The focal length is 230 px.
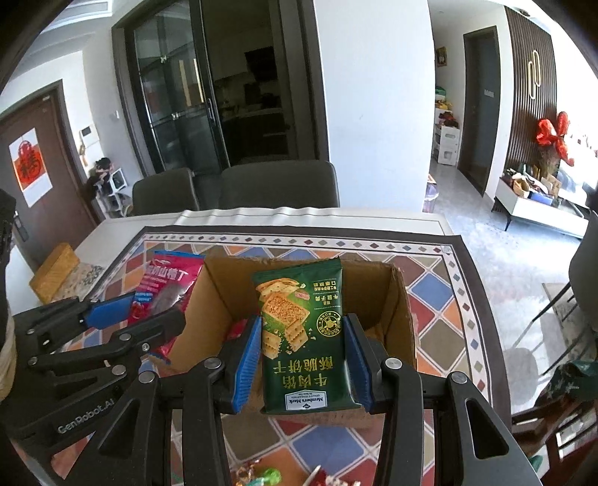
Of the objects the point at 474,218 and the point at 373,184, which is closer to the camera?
the point at 373,184

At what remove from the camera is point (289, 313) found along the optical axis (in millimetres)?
114

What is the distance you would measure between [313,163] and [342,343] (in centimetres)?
58.5

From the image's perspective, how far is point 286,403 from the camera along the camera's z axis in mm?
95

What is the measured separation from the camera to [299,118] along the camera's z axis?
49.47 inches

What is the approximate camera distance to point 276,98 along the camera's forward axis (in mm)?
2775

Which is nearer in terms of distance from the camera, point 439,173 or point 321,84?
point 321,84

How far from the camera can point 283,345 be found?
10.7cm

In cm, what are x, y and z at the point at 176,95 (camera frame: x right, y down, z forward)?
(-90.2, -116.3, 116.0)

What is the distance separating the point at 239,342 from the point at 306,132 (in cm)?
145.2

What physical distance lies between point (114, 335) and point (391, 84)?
1324 millimetres

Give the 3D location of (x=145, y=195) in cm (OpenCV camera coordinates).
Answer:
(-67.8, -26.8, 80.3)

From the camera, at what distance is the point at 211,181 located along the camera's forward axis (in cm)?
161.8

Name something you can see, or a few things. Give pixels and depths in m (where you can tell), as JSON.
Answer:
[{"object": "red packet", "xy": [168, 283]}, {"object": "yellow box", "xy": [56, 272]}, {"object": "green cracker packet", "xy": [307, 336], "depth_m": 0.108}]

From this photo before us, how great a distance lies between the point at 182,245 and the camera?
0.556 meters

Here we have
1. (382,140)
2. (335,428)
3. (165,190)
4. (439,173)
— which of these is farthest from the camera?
(439,173)

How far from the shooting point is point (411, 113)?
942 millimetres

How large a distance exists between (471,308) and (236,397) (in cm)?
41.3
